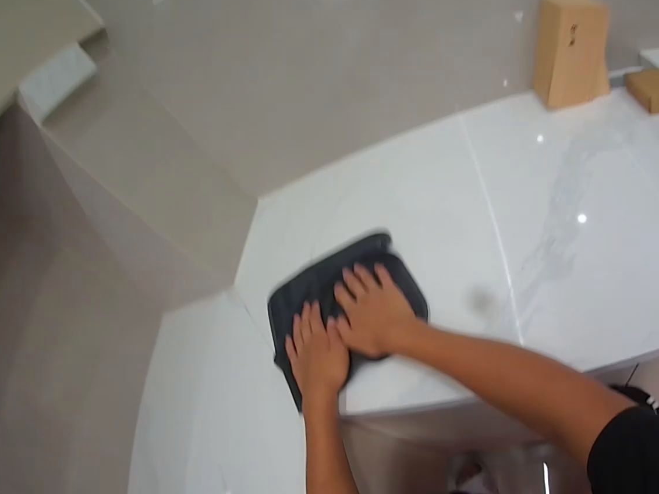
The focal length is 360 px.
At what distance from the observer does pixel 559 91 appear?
52.5cm

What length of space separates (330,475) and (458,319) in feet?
0.838

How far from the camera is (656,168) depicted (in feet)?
1.208

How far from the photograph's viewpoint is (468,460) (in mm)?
904

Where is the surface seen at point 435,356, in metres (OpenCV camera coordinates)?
(0.115, 0.120, 0.369)

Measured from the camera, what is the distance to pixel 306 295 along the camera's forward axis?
24.44 inches

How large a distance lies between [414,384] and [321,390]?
0.392ft

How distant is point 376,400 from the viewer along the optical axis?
43.2cm

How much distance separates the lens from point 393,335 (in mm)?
426

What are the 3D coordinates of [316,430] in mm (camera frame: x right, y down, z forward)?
(-22, 224, 402)

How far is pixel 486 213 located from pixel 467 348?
258mm

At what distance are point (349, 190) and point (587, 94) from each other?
536 millimetres

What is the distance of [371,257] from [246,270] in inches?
12.73

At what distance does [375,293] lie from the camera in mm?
520

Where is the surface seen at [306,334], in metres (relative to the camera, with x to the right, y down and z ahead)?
(-0.037, 0.135, 0.548)

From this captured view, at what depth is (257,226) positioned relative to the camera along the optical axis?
0.876 m

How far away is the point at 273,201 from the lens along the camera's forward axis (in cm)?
91.0

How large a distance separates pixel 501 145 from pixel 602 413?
1.681ft
